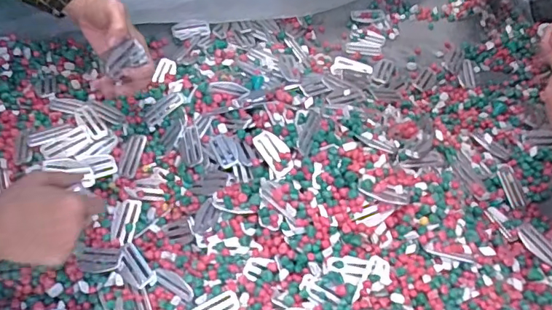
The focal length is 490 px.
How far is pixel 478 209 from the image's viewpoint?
2.000ft

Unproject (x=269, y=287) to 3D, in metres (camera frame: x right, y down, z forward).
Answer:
(-0.007, 0.141, 0.519)

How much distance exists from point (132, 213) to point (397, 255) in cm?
31.7

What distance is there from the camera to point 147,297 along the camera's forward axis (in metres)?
0.534

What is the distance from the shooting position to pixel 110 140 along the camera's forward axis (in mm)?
642

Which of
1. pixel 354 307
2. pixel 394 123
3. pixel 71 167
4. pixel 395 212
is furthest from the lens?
pixel 394 123

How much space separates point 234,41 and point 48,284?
0.441 meters

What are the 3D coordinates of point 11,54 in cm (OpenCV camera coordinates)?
(-39.0, -14.9, 71.7)

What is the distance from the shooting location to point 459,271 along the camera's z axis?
1.750ft

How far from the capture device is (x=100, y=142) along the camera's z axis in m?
0.637

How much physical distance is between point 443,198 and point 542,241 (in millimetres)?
154

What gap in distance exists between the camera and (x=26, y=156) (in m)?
0.610

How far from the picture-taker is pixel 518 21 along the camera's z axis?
2.776ft

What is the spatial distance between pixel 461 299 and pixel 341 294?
0.132m

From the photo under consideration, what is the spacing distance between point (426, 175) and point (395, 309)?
175 mm

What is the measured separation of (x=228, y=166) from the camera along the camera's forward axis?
0.584m

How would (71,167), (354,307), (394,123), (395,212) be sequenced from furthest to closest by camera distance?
(394,123) > (71,167) > (395,212) > (354,307)

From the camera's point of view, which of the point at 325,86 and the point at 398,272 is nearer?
the point at 398,272

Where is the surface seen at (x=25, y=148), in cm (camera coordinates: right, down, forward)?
(-31.6, -0.8, 61.5)

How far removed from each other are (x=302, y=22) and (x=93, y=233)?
48.0 cm

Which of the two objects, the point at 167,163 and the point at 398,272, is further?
the point at 167,163

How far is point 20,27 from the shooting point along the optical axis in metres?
0.722

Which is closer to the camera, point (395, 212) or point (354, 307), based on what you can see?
point (354, 307)
